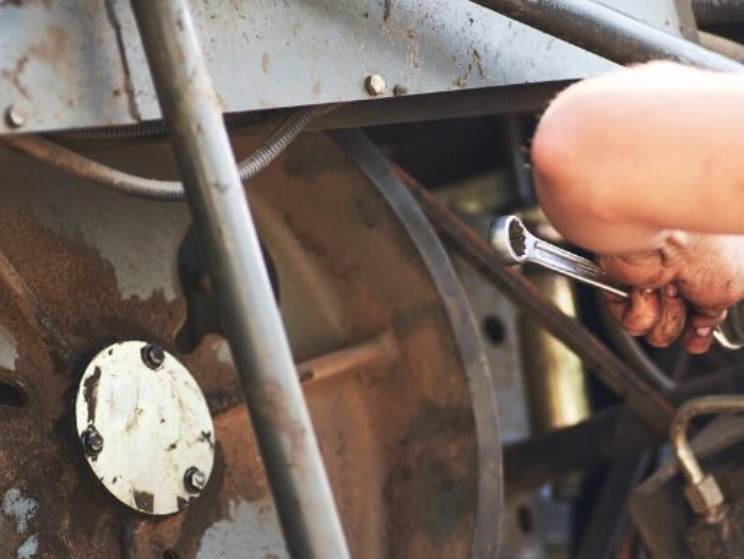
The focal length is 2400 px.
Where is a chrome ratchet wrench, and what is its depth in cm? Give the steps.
Location: (558, 261)
Endpoints: (488, 229), (737, 345)
Apparent size = √((737 - 488)² + (345 - 229)²) = 275 px
Real size ≈ 14.6 cm
Depth = focal length · real size / apparent size = 2400 · 14.6 / 275 = 127.4 cm
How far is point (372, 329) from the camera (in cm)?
160.7
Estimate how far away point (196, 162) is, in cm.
106.5
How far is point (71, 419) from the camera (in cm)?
135.3
